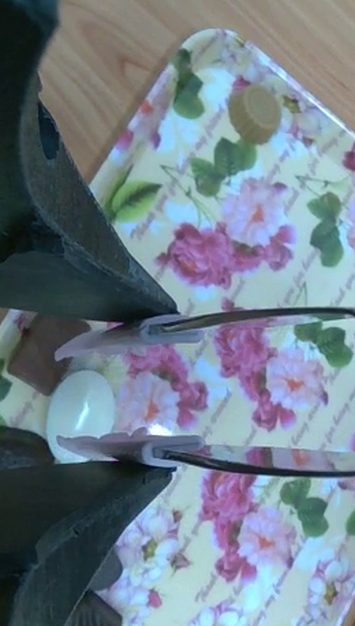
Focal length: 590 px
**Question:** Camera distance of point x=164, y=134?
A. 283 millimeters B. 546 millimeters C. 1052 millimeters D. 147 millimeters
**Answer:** A. 283 millimeters

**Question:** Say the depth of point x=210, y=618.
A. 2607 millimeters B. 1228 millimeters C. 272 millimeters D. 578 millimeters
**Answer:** C. 272 millimeters

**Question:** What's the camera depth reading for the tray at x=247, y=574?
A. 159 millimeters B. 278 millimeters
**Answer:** B. 278 millimeters

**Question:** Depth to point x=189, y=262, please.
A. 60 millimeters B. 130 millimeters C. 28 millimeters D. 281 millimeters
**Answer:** D. 281 millimeters

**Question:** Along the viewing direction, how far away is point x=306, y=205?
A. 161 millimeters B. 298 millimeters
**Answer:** B. 298 millimeters

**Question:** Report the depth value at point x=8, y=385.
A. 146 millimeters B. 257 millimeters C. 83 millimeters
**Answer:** B. 257 millimeters

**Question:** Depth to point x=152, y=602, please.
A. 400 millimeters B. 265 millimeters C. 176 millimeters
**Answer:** B. 265 millimeters

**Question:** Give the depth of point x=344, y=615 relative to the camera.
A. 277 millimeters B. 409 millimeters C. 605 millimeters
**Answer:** A. 277 millimeters

